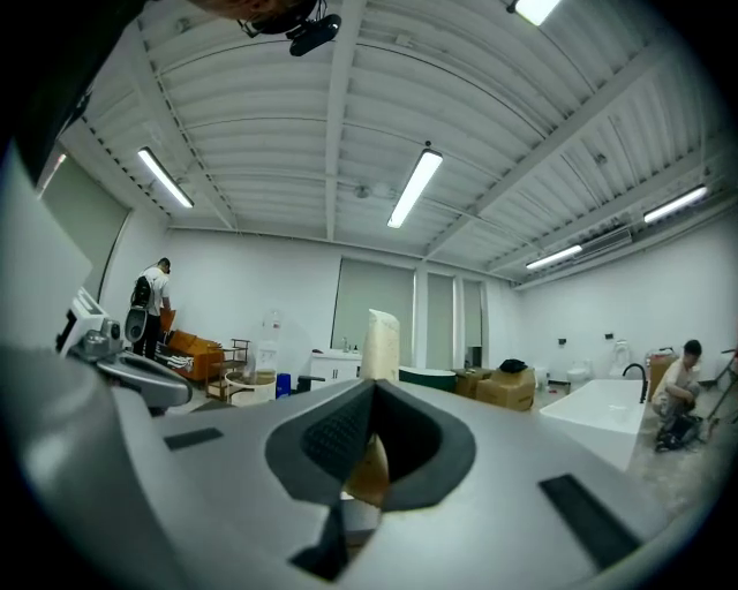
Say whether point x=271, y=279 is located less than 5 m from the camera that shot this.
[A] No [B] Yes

B

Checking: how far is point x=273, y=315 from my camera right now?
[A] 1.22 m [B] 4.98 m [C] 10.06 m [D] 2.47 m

D

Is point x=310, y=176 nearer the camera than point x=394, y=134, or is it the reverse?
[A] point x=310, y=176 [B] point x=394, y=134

B

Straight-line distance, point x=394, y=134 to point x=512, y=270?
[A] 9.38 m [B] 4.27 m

B

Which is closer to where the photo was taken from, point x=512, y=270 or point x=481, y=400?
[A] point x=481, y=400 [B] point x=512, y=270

A

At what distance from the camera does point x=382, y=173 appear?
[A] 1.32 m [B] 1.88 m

B

